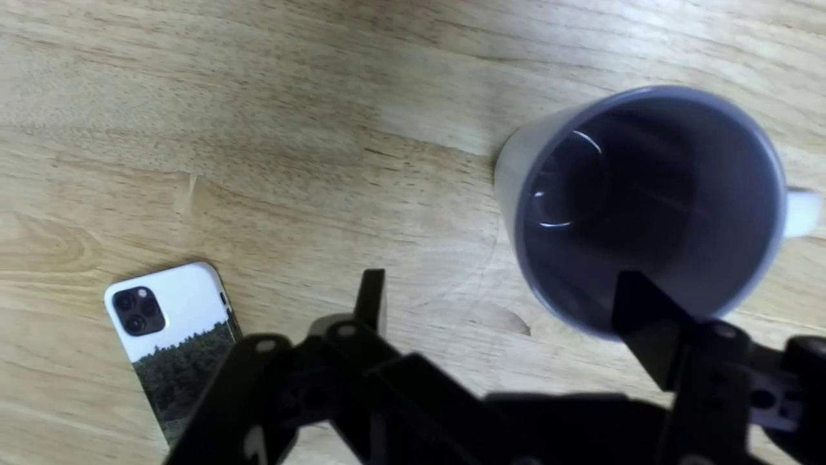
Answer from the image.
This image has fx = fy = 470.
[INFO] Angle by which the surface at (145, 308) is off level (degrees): 1
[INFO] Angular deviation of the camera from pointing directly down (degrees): 14
